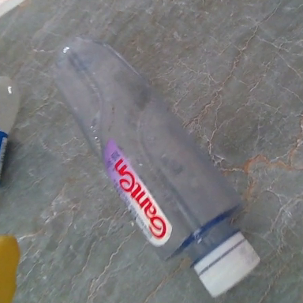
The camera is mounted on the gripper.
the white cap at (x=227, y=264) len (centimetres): 3
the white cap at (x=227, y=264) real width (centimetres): 2
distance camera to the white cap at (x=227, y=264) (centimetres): 15
